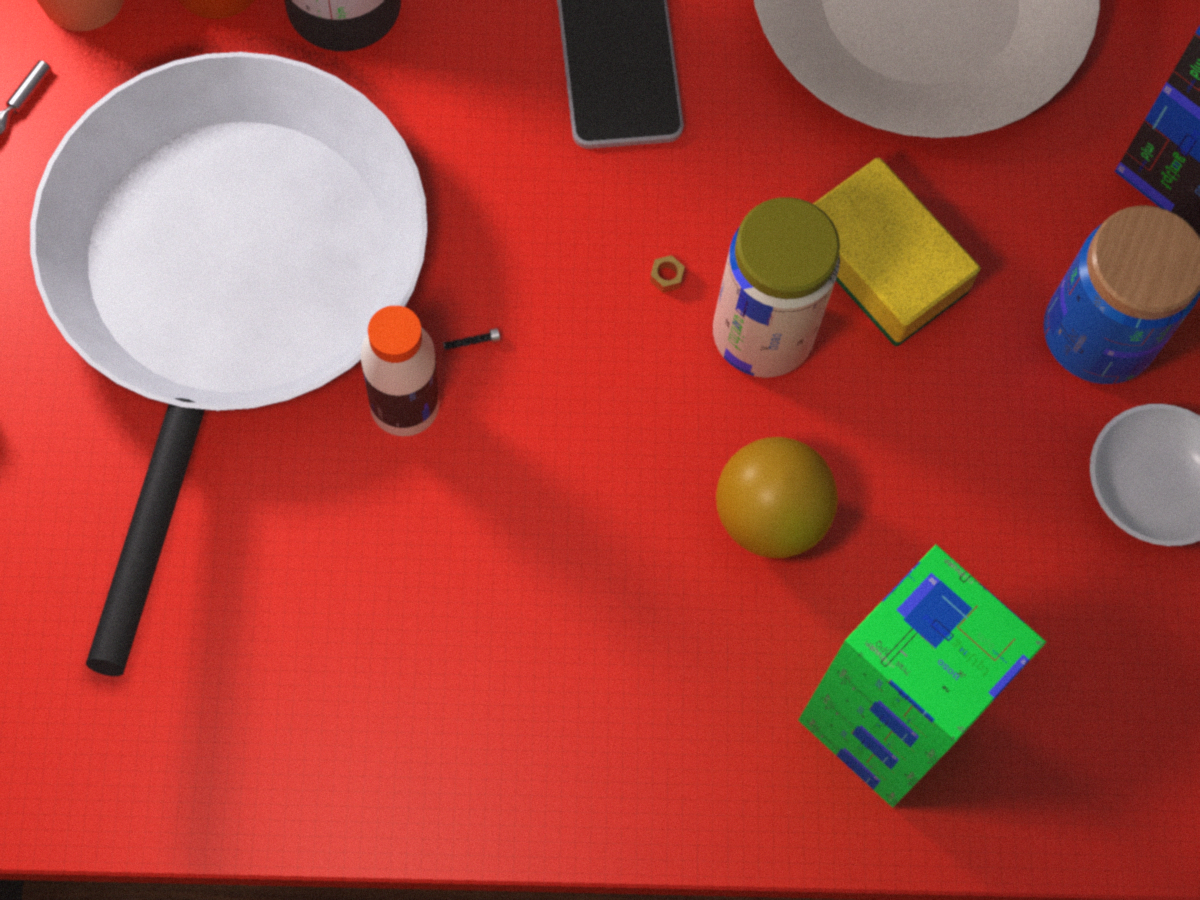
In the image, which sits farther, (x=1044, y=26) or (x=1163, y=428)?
(x=1044, y=26)

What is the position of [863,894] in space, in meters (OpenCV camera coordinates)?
(0.152, 0.256, 1.219)

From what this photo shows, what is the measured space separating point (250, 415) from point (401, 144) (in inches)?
7.55

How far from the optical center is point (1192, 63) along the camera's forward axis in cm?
123.2

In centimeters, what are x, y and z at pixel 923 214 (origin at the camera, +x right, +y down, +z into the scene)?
(20.1, -14.6, 131.6)

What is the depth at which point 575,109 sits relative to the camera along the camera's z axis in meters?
1.364

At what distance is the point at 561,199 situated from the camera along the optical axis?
1352mm

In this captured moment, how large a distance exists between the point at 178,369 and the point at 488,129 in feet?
0.831

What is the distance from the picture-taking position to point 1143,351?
126.9cm

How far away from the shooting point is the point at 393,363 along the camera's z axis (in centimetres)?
120.1

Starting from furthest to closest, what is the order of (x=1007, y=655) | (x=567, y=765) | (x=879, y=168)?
(x=879, y=168) > (x=567, y=765) > (x=1007, y=655)

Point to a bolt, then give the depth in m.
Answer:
(474, 339), 1.310 m

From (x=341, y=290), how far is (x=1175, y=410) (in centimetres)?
51.9

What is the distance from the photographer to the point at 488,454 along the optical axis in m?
1.292

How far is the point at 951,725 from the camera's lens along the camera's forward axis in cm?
105.2

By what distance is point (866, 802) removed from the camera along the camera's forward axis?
4.035 feet

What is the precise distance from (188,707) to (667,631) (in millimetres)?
284

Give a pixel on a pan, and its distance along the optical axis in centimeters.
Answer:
(219,257), 132.5 centimeters
